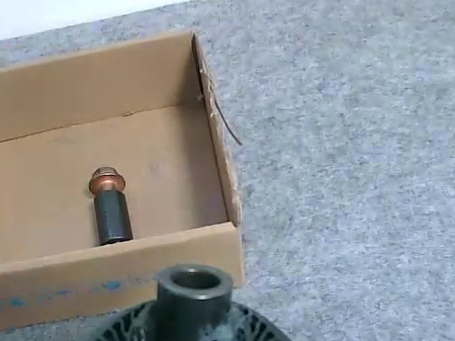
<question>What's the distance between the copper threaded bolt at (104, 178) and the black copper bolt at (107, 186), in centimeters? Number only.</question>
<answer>0.5</answer>
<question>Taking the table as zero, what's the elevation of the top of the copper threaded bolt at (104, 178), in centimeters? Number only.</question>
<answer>2.1</answer>
